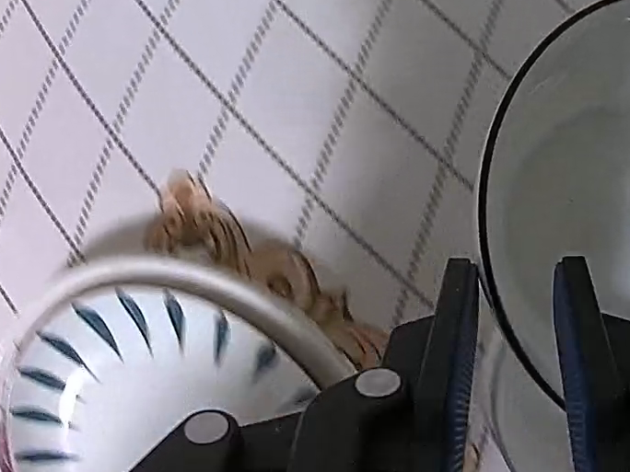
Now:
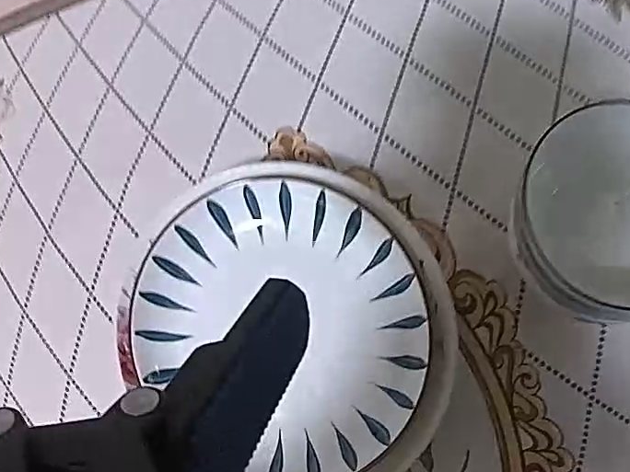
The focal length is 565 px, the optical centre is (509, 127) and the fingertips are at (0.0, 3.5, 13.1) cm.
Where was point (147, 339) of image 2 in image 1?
[28, 461]
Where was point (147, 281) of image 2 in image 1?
[17, 391]
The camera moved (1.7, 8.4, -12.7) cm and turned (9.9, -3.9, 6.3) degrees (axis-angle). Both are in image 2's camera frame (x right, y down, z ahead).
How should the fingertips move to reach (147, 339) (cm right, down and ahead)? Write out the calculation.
Match in image 1: (28, 461)
Lens distortion: too large to triangulate
Depth ≈ 26.4 cm
Right of the camera ≈ -21.2 cm
Down from the camera ≈ 12.4 cm
Offset = (right, down, depth) - fingertips = (-21.2, 12.4, 26.4) - (0.0, 3.5, 13.1) = (-21.2, 8.9, 13.3) cm
Between the fingers? no
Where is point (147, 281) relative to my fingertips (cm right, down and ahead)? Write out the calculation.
Match in image 1: (17, 391)
Lens distortion: too large to triangulate
Depth ≈ 27.3 cm
Right of the camera ≈ -21.2 cm
Down from the camera ≈ 9.0 cm
Offset = (right, down, depth) - fingertips = (-21.2, 9.0, 27.3) - (0.0, 3.5, 13.1) = (-21.2, 5.5, 14.2) cm
Between the fingers? no
